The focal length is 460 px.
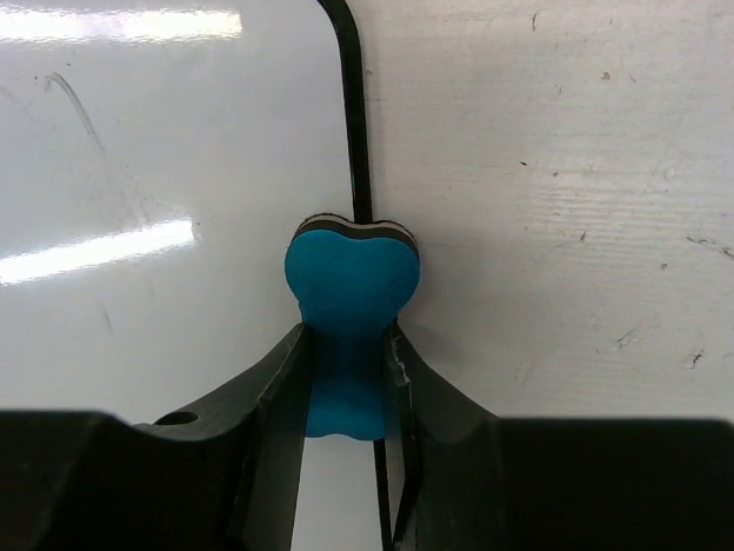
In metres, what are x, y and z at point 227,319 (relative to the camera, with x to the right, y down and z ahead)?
(-0.056, 0.018, 0.183)

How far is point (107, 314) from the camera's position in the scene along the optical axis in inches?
7.86

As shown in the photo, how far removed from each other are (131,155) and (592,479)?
17.5 cm

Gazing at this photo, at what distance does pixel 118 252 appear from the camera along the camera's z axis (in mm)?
183

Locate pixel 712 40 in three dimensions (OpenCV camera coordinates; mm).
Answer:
(83, -56, 111)

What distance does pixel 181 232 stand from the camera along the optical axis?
0.564ft

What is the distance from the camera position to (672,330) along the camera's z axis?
14.0 centimetres

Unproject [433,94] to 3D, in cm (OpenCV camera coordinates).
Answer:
(1.9, -5.1, 13.1)

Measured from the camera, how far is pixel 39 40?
0.155 metres

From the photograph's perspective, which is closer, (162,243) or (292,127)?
(292,127)

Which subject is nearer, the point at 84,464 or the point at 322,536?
the point at 84,464

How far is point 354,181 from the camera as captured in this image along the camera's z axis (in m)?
0.144

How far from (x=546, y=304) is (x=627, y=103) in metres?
0.062

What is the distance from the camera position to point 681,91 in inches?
4.56

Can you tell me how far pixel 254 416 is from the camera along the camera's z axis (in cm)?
7.6

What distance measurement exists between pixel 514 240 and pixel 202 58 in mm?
112

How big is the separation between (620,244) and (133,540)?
13.8cm

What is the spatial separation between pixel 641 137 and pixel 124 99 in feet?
0.527

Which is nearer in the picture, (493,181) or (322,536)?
(493,181)

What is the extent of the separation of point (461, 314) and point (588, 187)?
5.6 centimetres

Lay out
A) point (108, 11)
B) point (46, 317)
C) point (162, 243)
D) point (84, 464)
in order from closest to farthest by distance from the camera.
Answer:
point (84, 464) < point (108, 11) < point (162, 243) < point (46, 317)

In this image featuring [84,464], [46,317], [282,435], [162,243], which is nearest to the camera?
[84,464]

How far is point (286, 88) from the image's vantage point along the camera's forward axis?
0.141 metres
